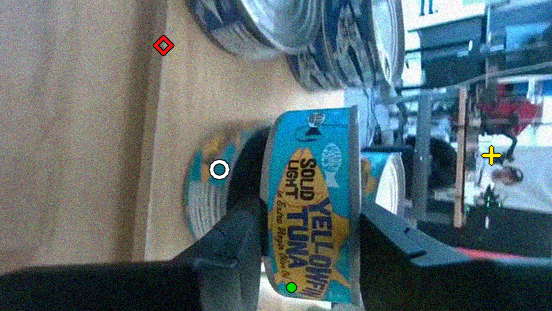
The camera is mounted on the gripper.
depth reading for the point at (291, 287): 10 cm
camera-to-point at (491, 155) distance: 281 cm
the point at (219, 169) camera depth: 12 cm
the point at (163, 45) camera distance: 12 cm
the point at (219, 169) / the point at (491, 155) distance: 344 cm
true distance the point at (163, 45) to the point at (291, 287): 11 cm
